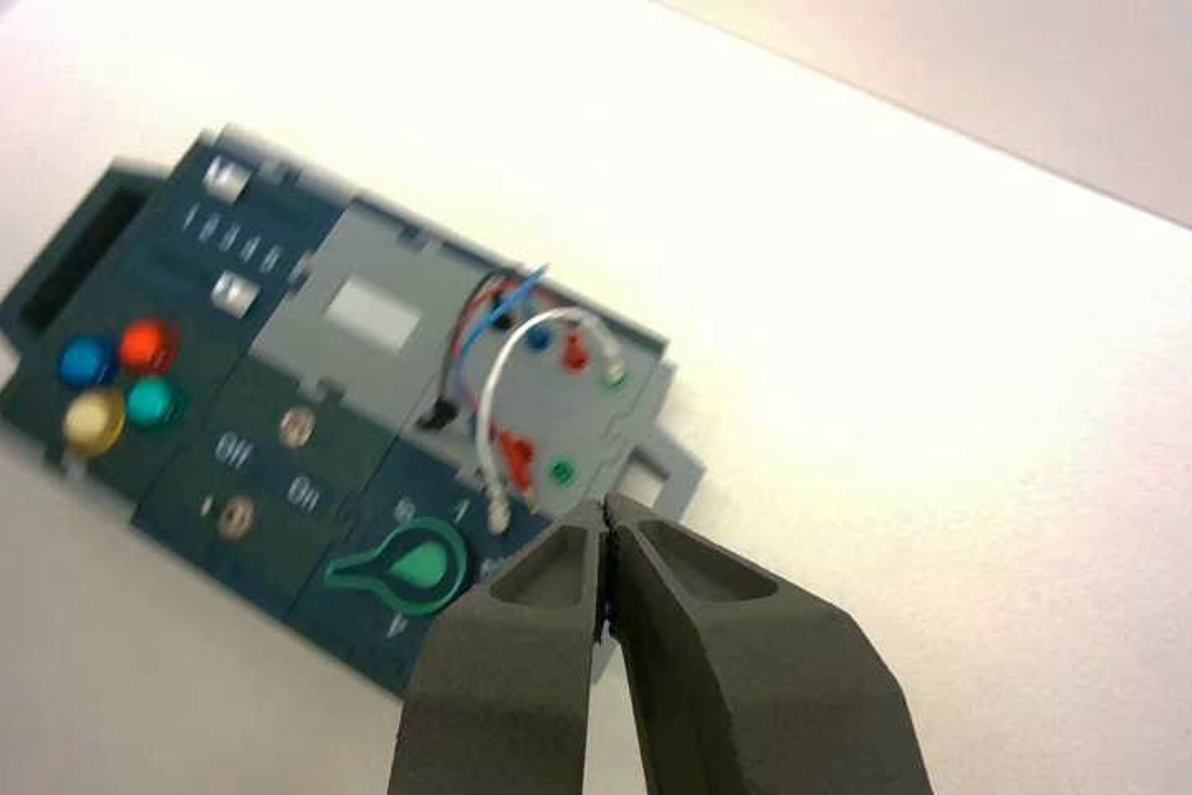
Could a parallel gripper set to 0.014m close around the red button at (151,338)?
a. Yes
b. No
b
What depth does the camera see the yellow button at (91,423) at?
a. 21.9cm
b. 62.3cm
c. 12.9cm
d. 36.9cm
d
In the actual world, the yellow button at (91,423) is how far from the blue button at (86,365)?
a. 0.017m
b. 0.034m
b
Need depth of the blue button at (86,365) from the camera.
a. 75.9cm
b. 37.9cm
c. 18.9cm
b
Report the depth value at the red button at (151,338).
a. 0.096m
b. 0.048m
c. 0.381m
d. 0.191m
c
